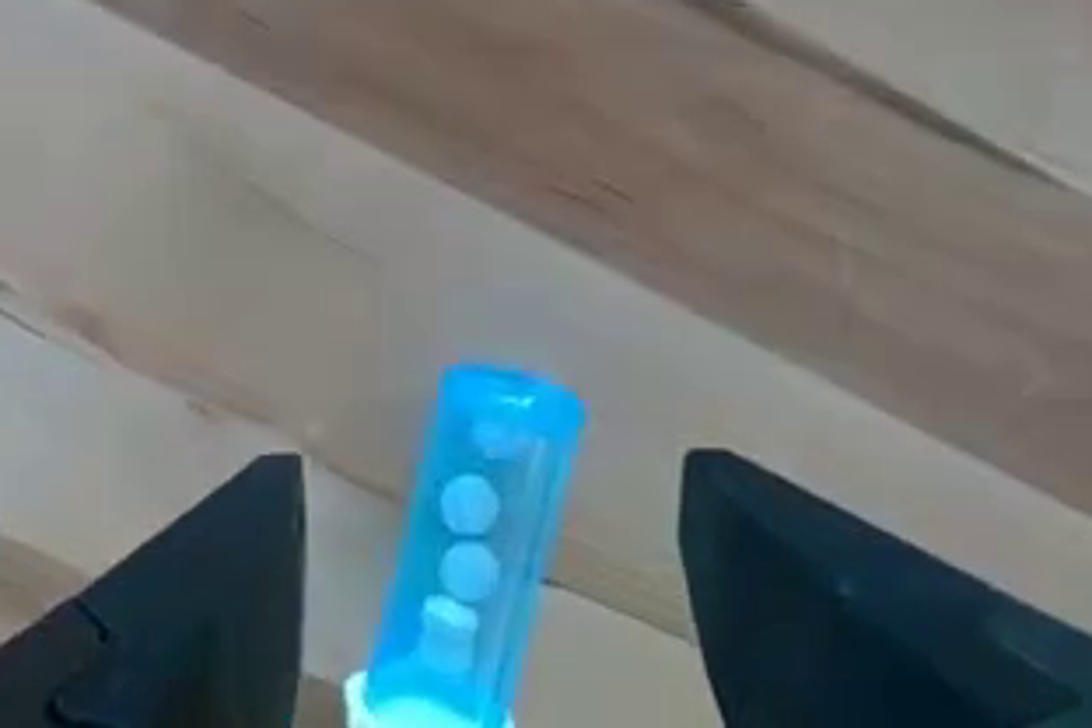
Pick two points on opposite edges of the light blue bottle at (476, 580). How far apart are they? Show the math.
True size ≈ 2.2 cm
Edge pixels: (400, 563), (536, 594)
Size in the image = √((536 - 400)² + (594 - 563)²) = 139 px
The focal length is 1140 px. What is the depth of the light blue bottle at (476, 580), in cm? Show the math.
Distance = focal length · true size / size in the image = 1140 · 2.2 / 139 = 18.0 cm
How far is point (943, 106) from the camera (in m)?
0.172
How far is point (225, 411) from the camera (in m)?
0.187
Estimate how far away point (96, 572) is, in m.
0.196
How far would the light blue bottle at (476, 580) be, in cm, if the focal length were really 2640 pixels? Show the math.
Distance = focal length · true size / size in the image = 2640 · 2.2 / 139 = 41.8 cm
